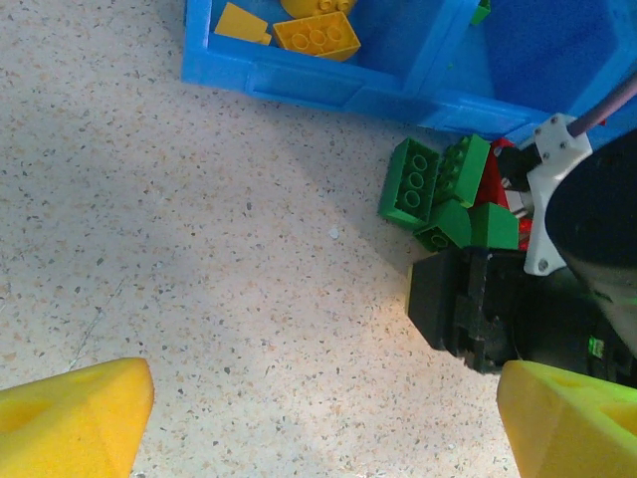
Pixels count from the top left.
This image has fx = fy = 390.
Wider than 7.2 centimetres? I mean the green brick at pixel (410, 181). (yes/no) no
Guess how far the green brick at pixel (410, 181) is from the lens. 30.0 centimetres
